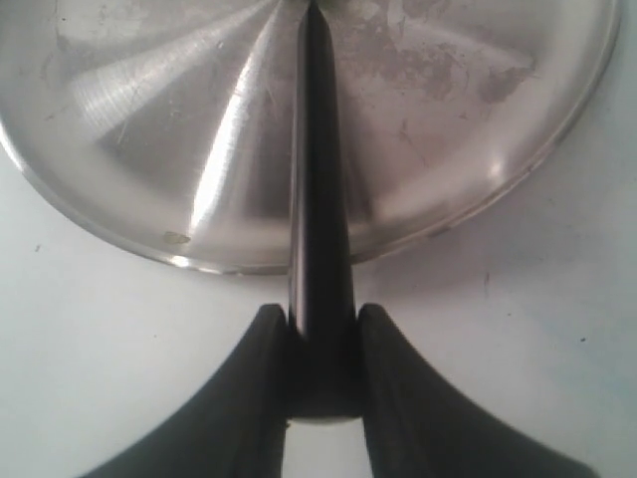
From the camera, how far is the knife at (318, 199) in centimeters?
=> About 13.0 cm.
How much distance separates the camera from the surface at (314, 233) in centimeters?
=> About 12.4 cm.
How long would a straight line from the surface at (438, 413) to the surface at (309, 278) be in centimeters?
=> About 5.1 cm.
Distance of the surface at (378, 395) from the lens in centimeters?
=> About 8.0 cm.
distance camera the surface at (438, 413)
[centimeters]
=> About 7.1 cm.
